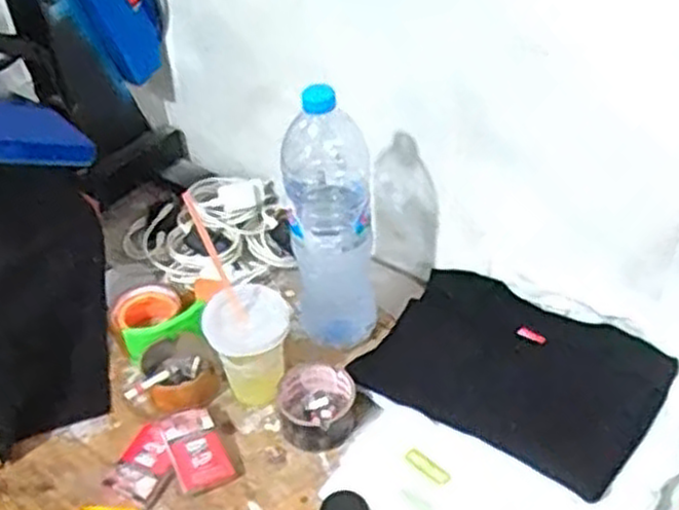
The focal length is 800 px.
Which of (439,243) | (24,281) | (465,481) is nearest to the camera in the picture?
(465,481)

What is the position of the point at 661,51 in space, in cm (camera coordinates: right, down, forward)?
(26.7, -16.9, 68.2)

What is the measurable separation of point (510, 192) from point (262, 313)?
0.30 metres

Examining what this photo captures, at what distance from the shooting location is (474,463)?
765 millimetres

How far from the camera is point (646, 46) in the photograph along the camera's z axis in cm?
69.3

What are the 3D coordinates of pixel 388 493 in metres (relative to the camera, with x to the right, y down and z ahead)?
(0.047, 0.227, 0.769)

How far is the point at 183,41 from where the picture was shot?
41.91 inches

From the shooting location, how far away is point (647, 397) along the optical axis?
2.640 ft

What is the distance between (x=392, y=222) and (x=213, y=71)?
328 millimetres

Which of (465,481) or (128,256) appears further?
(128,256)

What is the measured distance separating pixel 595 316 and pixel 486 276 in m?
0.13

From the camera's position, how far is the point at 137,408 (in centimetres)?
86.9

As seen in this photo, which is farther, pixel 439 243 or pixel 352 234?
pixel 439 243

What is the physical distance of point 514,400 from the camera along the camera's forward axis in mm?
873

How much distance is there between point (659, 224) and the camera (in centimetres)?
76.1

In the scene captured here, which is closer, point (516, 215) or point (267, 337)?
point (267, 337)

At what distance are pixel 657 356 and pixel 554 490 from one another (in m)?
0.18

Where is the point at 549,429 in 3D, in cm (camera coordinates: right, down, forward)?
(21.7, 18.1, 84.7)

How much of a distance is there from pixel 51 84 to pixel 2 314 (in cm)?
34.1

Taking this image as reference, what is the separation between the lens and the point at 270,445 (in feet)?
2.73

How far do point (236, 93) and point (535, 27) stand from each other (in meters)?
0.44

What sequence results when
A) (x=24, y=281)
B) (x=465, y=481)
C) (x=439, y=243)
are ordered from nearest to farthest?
(x=465, y=481), (x=24, y=281), (x=439, y=243)

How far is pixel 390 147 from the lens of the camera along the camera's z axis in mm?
913
